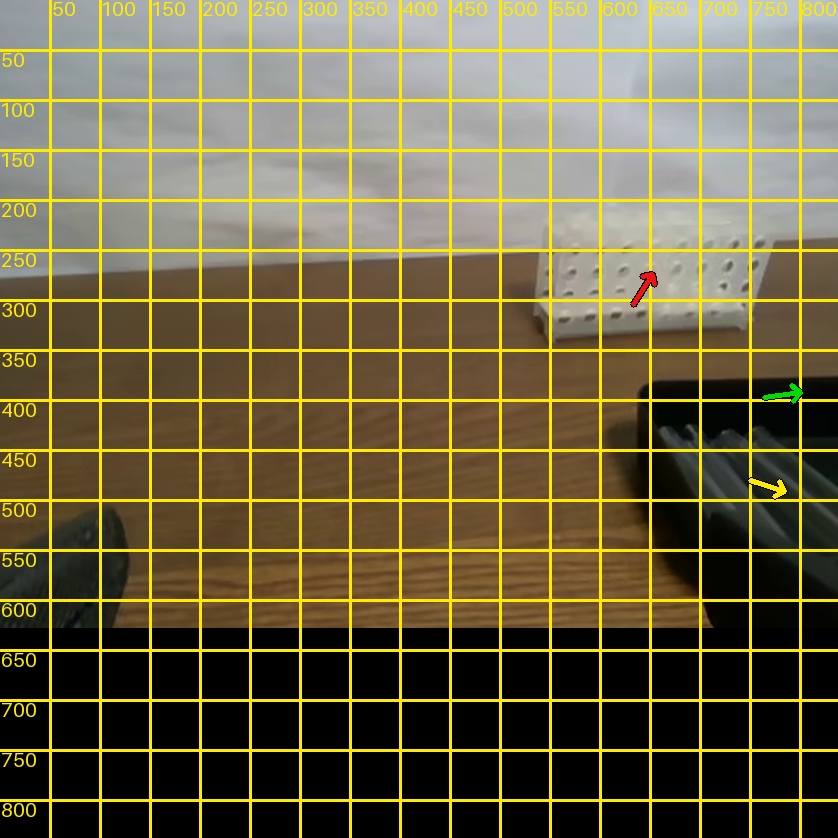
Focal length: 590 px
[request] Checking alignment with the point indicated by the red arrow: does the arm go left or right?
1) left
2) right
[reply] 2
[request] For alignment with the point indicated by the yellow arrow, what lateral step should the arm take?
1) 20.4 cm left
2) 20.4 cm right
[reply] 2
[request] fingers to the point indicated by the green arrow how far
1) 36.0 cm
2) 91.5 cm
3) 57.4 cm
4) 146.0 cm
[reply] 1
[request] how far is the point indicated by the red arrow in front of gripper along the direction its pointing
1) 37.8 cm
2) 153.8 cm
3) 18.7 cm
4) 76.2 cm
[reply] 1
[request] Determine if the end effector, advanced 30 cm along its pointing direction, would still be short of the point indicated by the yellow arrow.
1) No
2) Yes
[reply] 1
